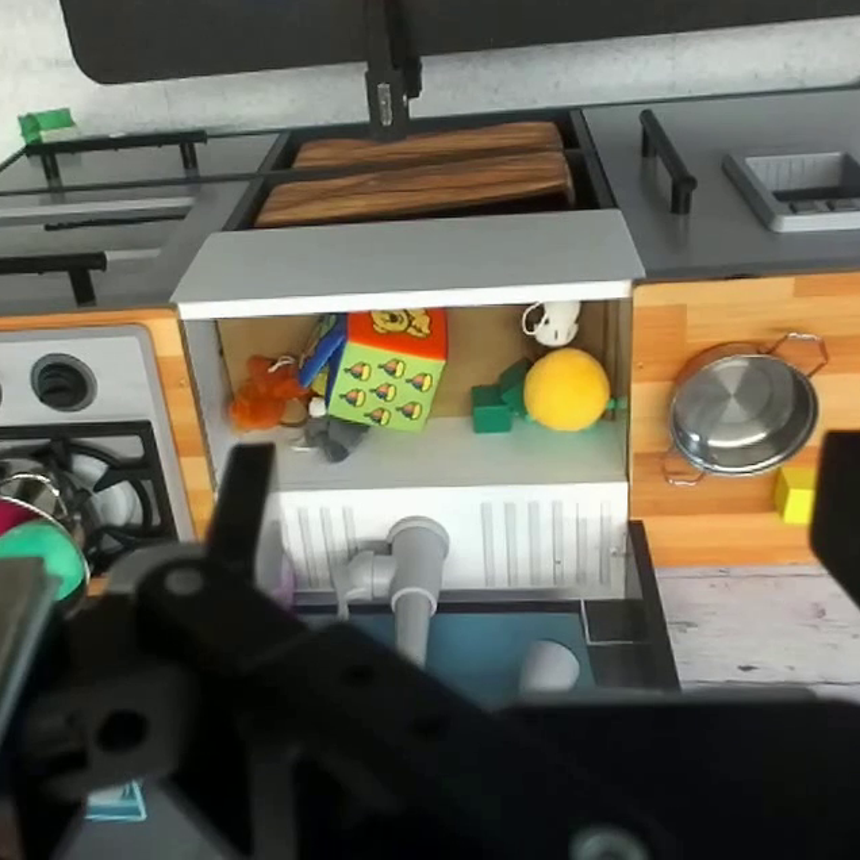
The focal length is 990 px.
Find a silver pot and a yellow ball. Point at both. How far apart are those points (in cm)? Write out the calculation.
Silver pot: pixel (747, 409), depth ≈ 73.4 cm
Yellow ball: pixel (565, 391), depth ≈ 78.8 cm
Difference in the image plane ≈ 12.5 cm
Depth difference = 78.8 − 73.4 = 5.4 cm
Straight-line distance = √(difference in the image plane² + depth difference²) = √(12.5² + 5.4²) = 13.6 cm
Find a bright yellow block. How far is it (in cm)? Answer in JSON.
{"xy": [789, 506], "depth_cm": 76.6}
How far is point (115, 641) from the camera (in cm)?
11.1
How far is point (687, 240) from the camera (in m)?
0.801
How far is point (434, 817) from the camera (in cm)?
7.5
